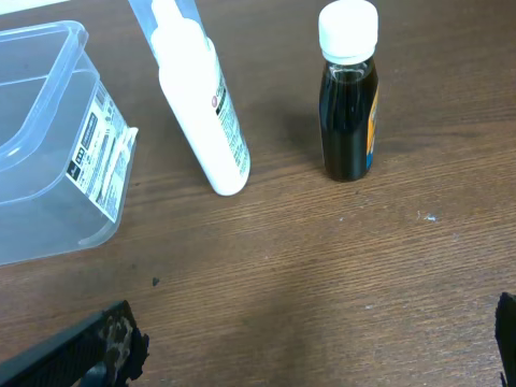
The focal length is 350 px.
The side of the gripper that the container near x=47, y=135 is on is the left.
To bring the tool in line with the white bottle near x=190, y=75, nudge it left.
Looking down the gripper's axis, the fingertips are behind the white bottle near x=190, y=75 by 119 millimetres.
Moving straight along its axis, the tool tip reaches the level of the container near x=47, y=135 after 117 millimetres.
In the gripper frame, the vertical correction needed to align with the container near x=47, y=135 is 19 millimetres up.
